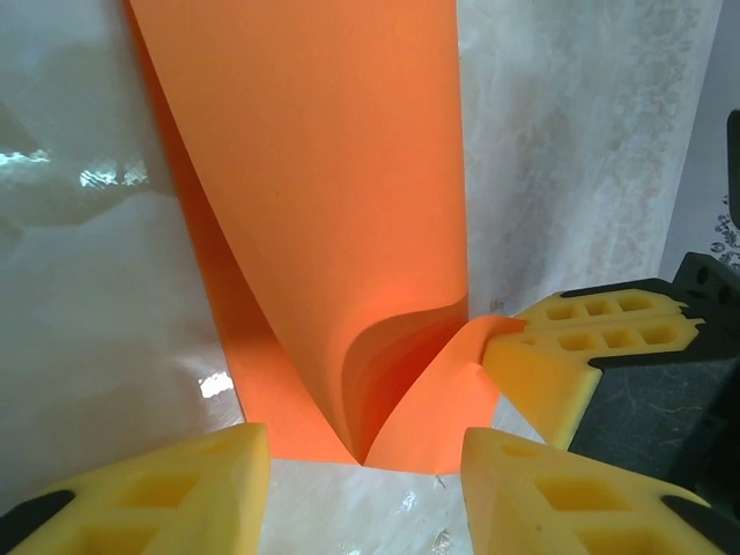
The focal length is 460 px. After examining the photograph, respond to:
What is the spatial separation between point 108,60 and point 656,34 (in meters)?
0.34

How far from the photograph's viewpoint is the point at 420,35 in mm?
115

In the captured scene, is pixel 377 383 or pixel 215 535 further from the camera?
pixel 377 383

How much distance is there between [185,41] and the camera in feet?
0.24

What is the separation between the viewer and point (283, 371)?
10.9 cm

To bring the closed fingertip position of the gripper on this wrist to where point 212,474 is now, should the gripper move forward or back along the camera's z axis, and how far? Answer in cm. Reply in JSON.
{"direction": "back", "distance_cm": 2.4}

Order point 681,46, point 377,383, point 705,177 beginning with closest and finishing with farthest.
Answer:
point 377,383, point 681,46, point 705,177

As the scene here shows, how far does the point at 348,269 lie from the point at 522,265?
0.12m

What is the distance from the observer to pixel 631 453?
12.9 cm

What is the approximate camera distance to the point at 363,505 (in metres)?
0.15

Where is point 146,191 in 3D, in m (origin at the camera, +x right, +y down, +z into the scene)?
(-0.036, -0.015, 0.076)

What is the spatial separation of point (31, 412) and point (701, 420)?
151 millimetres

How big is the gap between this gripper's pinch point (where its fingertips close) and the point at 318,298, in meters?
0.04

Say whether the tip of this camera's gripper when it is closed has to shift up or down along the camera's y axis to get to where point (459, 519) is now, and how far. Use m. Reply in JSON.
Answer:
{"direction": "down", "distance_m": 0.082}

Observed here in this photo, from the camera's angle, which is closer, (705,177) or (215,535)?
(215,535)

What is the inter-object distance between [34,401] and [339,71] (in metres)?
0.09

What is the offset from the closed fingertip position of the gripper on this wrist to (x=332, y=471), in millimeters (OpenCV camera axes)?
(-10, 21, 40)

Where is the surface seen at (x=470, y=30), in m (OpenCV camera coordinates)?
(0.032, -0.075, 0.136)

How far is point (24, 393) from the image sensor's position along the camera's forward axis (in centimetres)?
6.9

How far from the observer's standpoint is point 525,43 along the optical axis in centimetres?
16.3

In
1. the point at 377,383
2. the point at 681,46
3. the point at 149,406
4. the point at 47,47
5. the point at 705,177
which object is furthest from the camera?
the point at 705,177

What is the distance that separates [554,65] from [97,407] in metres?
0.20

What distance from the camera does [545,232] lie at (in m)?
0.22

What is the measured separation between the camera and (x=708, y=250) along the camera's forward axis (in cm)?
56.8

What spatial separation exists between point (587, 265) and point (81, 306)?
0.29 meters

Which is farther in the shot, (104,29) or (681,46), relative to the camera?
(681,46)

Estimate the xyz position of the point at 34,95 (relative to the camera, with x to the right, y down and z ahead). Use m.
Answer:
(-0.045, -0.026, 0.062)
